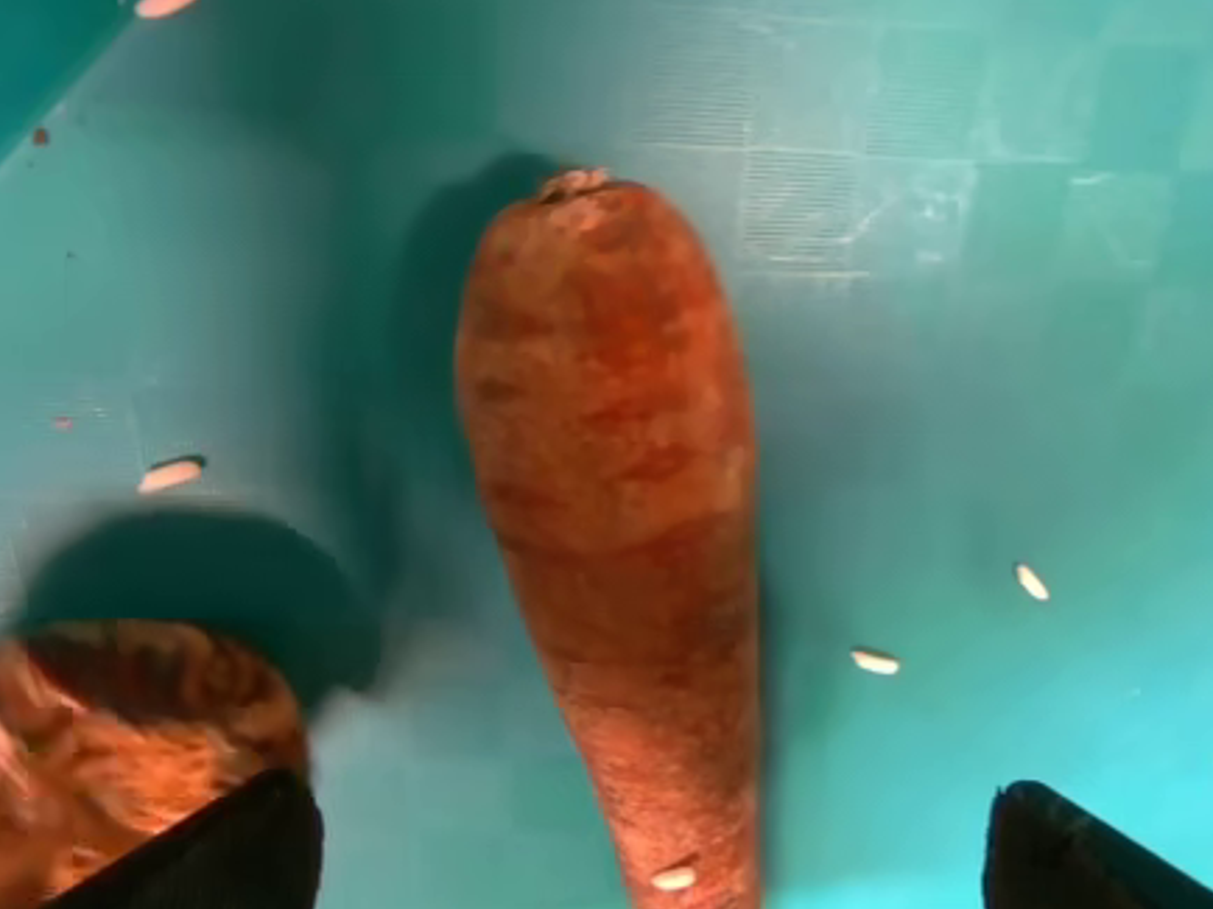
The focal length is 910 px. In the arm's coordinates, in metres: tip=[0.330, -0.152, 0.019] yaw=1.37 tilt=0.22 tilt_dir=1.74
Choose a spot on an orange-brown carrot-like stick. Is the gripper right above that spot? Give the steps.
Orange-brown carrot-like stick: pixel (630, 608)
Going straight down, the gripper lands at: (639, 786)
Offset right in the image ~ -0.002 m
Offset up in the image ~ 0.025 m
Image right, in the arm's axes = (cos(yaw), sin(yaw)) = (cos(1.37), sin(1.37)) = (0.199, 0.980)
Image up, in the arm's axes = (-sin(yaw), cos(yaw)) = (-0.980, 0.199)
Move = offset right * image right + offset up * image up = -0.002 * (0.199, 0.980) + 0.025 * (-0.980, 0.199) = (-0.025, 0.003) m
New position = tip + move = (0.330, -0.152) + (-0.025, 0.003) = (0.305, -0.149) m
Length of the move = sqrt((-0.025)**2 + 0.003**2) = 0.025 m
Lined up (within 0.02 m)? 0.025 >= 0.02, so no
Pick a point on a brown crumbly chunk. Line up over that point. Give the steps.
Brown crumbly chunk: pixel (26, 762)
Going straight down, the gripper lands at: (639, 786)
Offset right in the image ~ -0.061 m
Offset up in the image ~ 0.009 m
Image right, in the arm's axes = (cos(yaw), sin(yaw)) = (cos(1.37), sin(1.37)) = (0.199, 0.980)
Image up, in the arm's axes = (-sin(yaw), cos(yaw)) = (-0.980, 0.199)
Move = offset right * image right + offset up * image up = -0.061 * (0.199, 0.980) + 0.009 * (-0.980, 0.199) = (-0.021, -0.058) m
New position = tip + move = (0.330, -0.152) + (-0.021, -0.058) = (0.309, -0.210) m
Length of the move = sqrt((-0.021)**2 + (-0.058)**2) = 0.062 m
Lined up to begin with (within 0.02 m)? 0.062 >= 0.02, so no
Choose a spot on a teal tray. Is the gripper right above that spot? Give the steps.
Teal tray: pixel (1158, 328)
Going straight down, the gripper lands at: (639, 786)
Offset right in the image ~ 0.067 m
Offset up in the image ~ 0.046 m
Image right, in the arm's axes = (cos(yaw), sin(yaw)) = (cos(1.37), sin(1.37)) = (0.199, 0.980)
Image up, in the arm's axes = (-sin(yaw), cos(yaw)) = (-0.980, 0.199)
Move = offset right * image right + offset up * image up = 0.067 * (0.199, 0.980) + 0.046 * (-0.980, 0.199) = (-0.032, 0.075) m
New position = tip + move = (0.330, -0.152) + (-0.032, 0.075) = (0.298, -0.077) m
Length of the move = sqrt((-0.032)**2 + 0.075**2) = 0.082 m
Lined up (within 0.02 m)? 0.082 >= 0.02, so no
